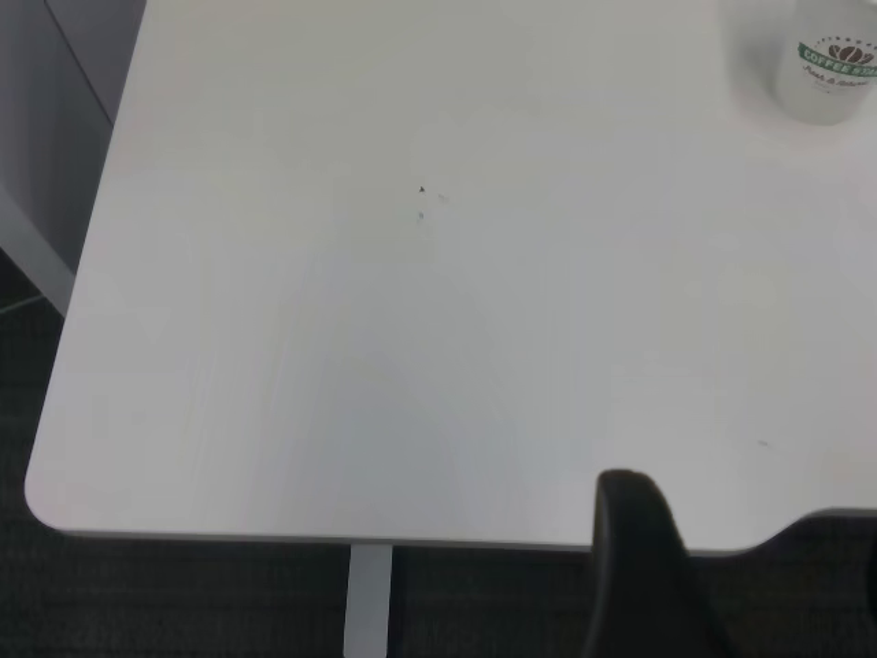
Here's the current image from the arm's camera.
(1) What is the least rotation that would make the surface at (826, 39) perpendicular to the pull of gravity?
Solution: Approximately 85°
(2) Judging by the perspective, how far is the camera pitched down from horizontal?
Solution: Approximately 64°
